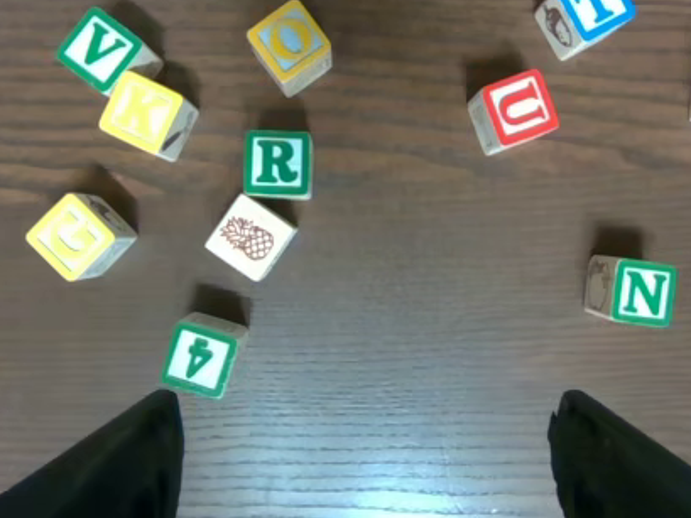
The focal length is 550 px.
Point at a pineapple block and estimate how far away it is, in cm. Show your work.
Location: (250, 237)
Opposite edges: (222, 219), (279, 257)
Apparent span = sqrt((279 - 222)^2 + (257 - 219)^2) = 69 px
Real span: about 3.2 cm
Depth = focal length * real span / apparent span = 550 * 3.2 / 69 = 25.5 cm
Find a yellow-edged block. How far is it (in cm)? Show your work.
Location: (149, 117)
Opposite edges: (133, 146), (164, 86)
Apparent span = sqrt((164 - 133)^2 + (146 - 86)^2) = 68 px
Real span: about 3.1 cm
Depth = focal length * real span / apparent span = 550 * 3.1 / 68 = 25.1 cm
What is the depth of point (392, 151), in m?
0.286
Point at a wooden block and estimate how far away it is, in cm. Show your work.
Location: (81, 235)
Opposite edges: (52, 266), (110, 208)
Apparent span = sqrt((110 - 52)^2 + (266 - 208)^2) = 82 px
Real span: about 3.7 cm
Depth = focal length * real span / apparent span = 550 * 3.7 / 82 = 24.8 cm
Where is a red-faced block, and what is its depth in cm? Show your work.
Location: (514, 112)
Opposite edges: (475, 125), (551, 97)
Apparent span = sqrt((551 - 475)^2 + (125 - 97)^2) = 81 px
Real span: about 3.8 cm
Depth = focal length * real span / apparent span = 550 * 3.8 / 81 = 25.8 cm
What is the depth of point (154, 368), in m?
0.280
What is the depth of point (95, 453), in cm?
7.4
